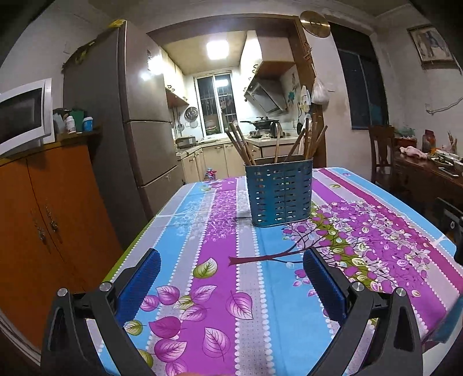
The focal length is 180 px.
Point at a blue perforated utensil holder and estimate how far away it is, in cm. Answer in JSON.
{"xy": [278, 188], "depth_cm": 36.2}
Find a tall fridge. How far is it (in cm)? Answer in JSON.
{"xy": [113, 82], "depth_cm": 65.6}
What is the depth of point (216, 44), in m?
1.90
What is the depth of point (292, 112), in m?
2.01
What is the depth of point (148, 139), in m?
0.92
